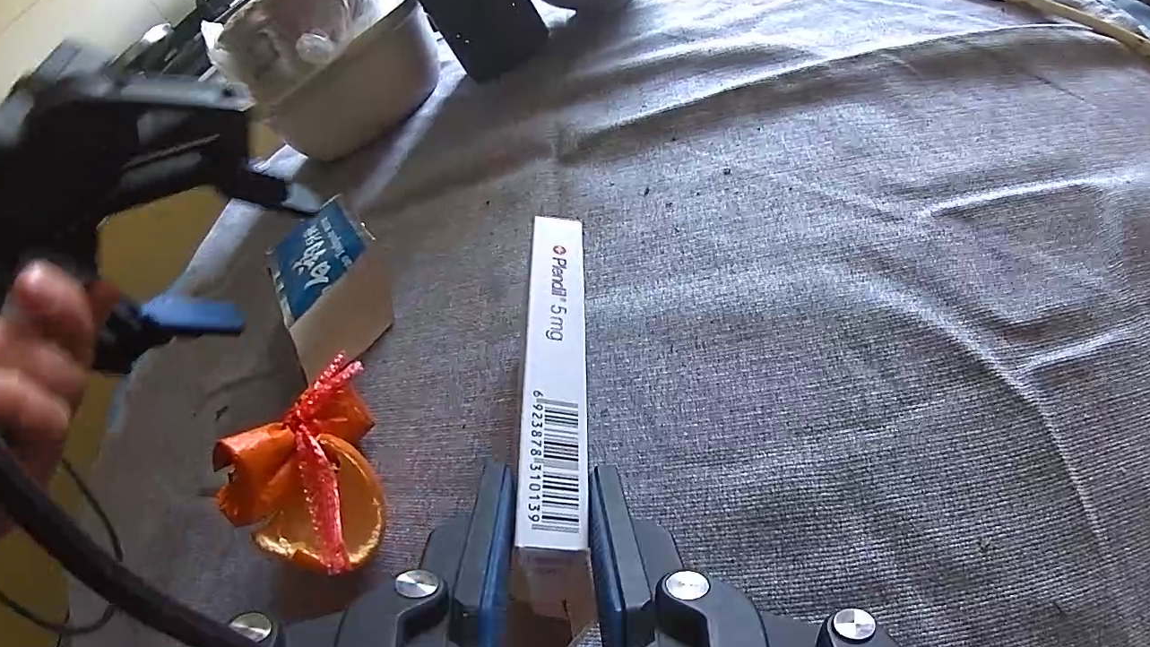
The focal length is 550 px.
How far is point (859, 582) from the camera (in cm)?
10.8
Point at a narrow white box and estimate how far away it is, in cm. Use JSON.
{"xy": [552, 508], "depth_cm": 10.4}
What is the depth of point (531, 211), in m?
0.254
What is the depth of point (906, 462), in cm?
11.9
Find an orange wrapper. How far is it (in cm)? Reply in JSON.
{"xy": [303, 479], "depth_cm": 16.6}
